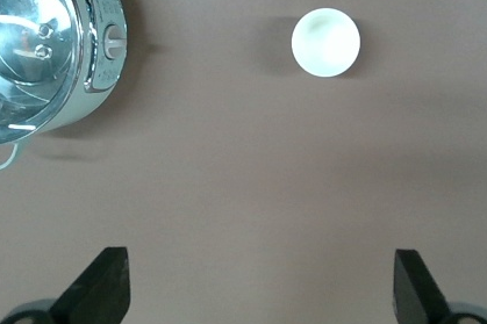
Straight-line range from the fingertips to the white cup at (326, 40): 382 millimeters.
